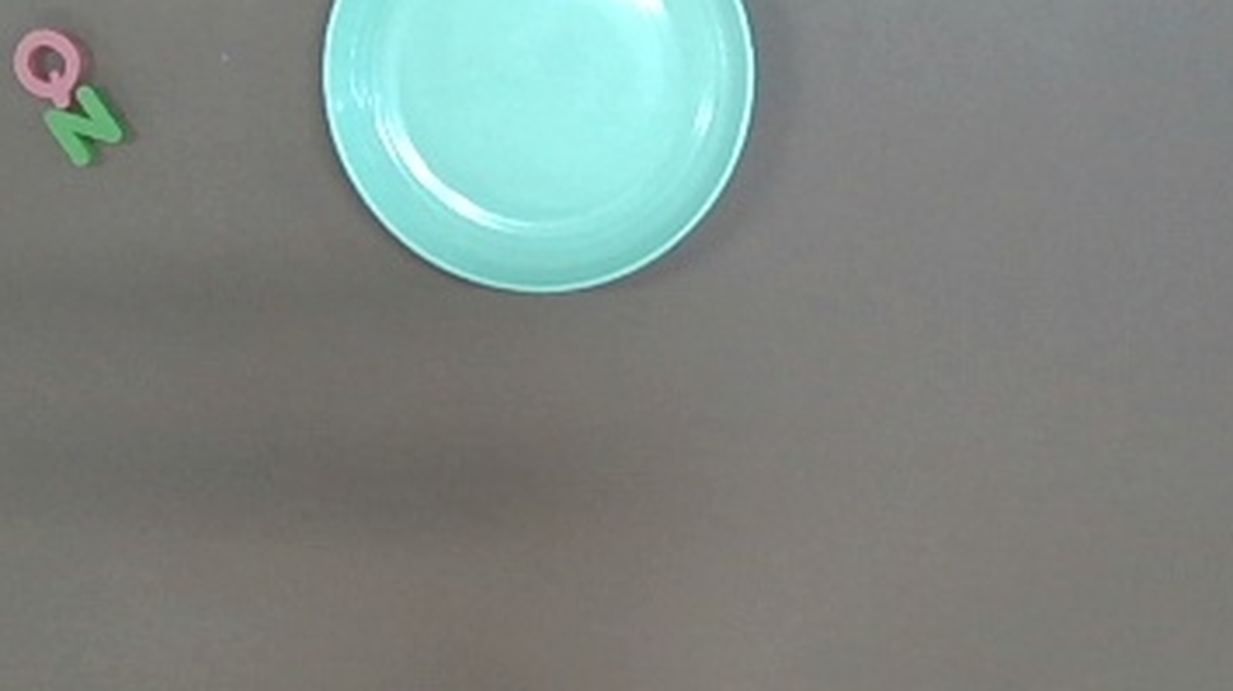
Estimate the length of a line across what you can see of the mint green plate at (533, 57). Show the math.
Real span ≈ 19.7 cm
Edge pixels: (324, 74), (751, 74)
Apparent span = 751 - 324 = 427 px
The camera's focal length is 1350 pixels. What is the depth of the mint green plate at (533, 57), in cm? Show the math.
Depth = focal length × real span / apparent span = 1350 × 19.7 / 427 = 62.3 cm
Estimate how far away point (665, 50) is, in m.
0.63
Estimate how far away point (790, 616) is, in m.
0.69
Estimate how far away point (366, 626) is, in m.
0.70
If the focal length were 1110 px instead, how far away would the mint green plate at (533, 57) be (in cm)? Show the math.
Depth = focal length × real span / apparent span = 1110 × 19.7 / 427 = 51.2 cm
